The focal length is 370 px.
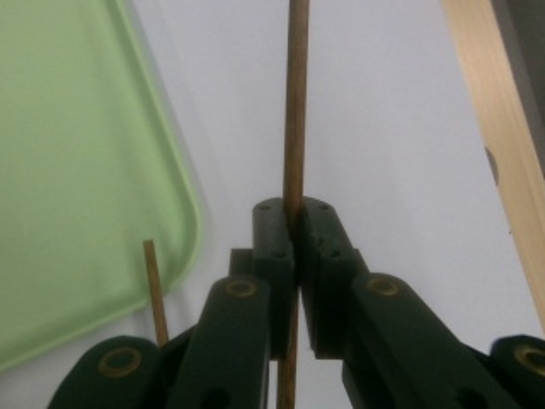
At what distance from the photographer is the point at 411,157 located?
25.8cm

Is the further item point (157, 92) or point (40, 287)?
point (157, 92)

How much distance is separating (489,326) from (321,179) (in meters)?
0.18

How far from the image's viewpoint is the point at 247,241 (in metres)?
0.20

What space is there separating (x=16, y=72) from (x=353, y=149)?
18.3cm

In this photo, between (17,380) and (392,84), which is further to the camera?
(392,84)

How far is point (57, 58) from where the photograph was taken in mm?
163

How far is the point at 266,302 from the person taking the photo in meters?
0.07

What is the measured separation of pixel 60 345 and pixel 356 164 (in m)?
0.19

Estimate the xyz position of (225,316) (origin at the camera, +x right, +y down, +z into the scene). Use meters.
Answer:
(-0.008, 0.019, 0.061)

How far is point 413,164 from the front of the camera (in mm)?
259

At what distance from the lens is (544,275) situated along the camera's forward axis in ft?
1.13

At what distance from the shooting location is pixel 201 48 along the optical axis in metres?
0.20

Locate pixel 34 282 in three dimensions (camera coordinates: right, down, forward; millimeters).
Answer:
(-101, 33, 152)

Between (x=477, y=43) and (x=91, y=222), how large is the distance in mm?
349

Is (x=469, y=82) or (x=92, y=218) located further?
(x=469, y=82)

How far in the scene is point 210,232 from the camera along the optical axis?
190 millimetres
